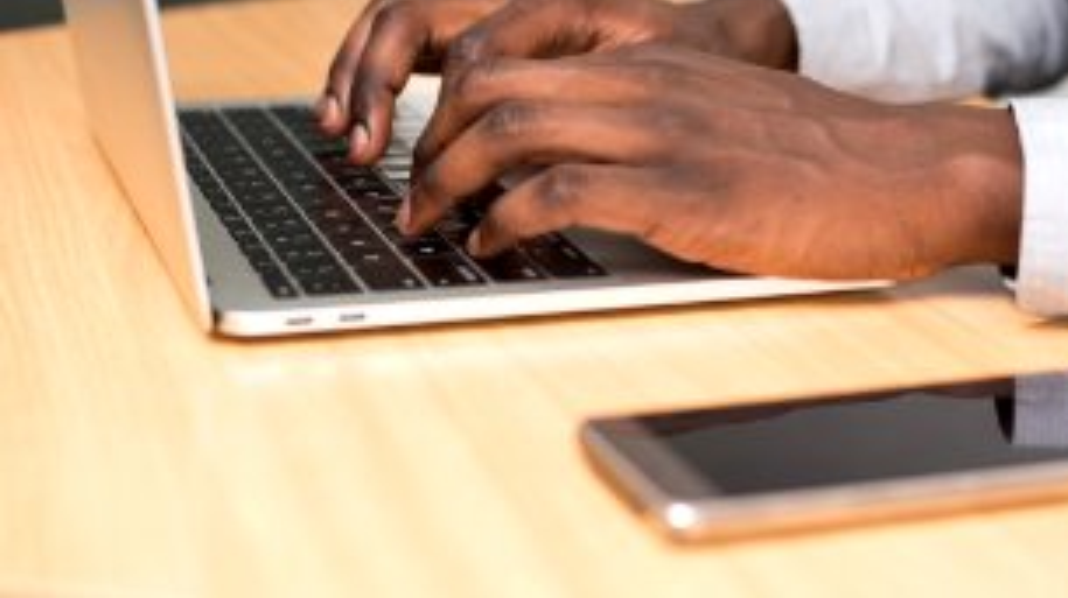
(1) Camera-wise, the laptop keyboard at x=341, y=211 or the smartphone at x=898, y=449, which is closer?
Solution: the smartphone
